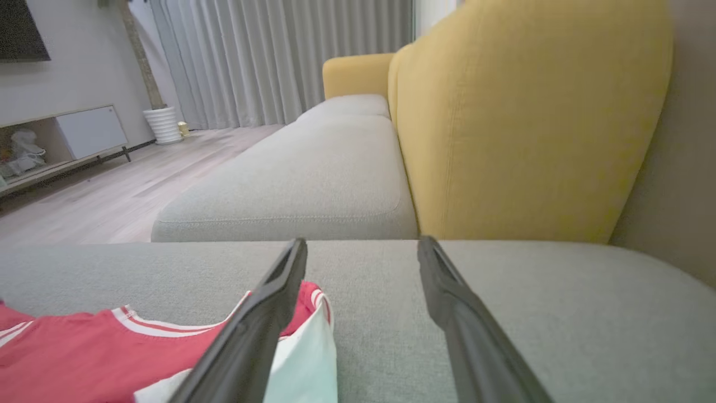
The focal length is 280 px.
For this image, determine the depth of pixel (418, 300). Roughly is fine.
Answer:
~256 millimetres.
Say whether pixel (349, 76) sits closer to the lens than pixel (480, 236) does.
Answer:
No.
How far away does pixel (498, 270) sit from the point where this was shot? Roughly is fine.
Answer:
~295 millimetres.
Does pixel (197, 273) or pixel (517, 141) sit farther from the camera?
Answer:
Pixel (517, 141).
